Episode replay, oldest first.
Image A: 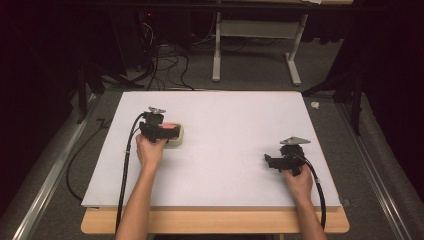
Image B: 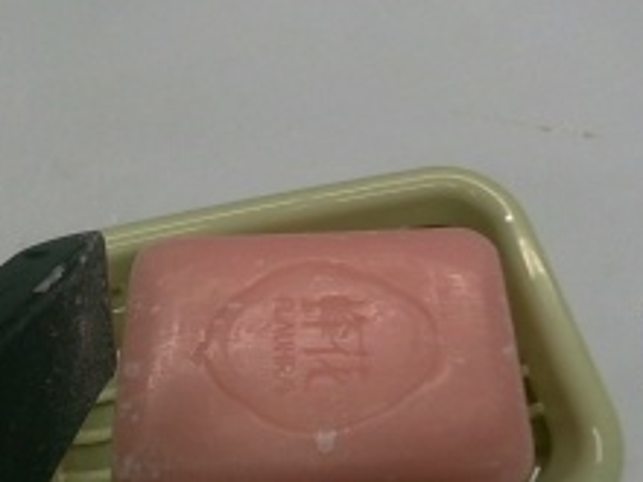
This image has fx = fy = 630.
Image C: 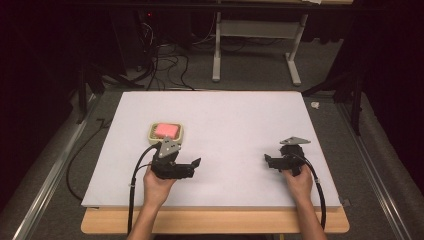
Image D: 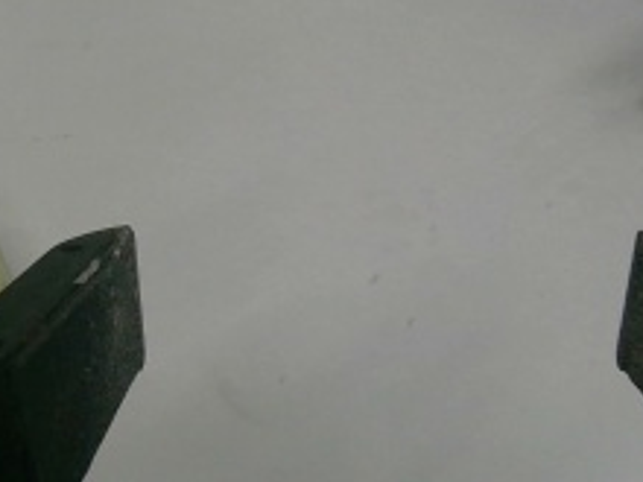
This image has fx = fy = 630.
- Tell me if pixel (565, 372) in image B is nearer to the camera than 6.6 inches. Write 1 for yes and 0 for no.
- 1
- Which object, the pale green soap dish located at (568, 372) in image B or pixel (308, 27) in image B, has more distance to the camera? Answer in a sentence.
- Pixel (308, 27) in image B sits farther back.
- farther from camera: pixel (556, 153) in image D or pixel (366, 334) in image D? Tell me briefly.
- Farther: pixel (556, 153) in image D
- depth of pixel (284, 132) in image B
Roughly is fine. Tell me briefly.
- 8 inches, roughly.
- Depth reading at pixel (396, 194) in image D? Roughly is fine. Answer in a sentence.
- It's about 11 inches away.
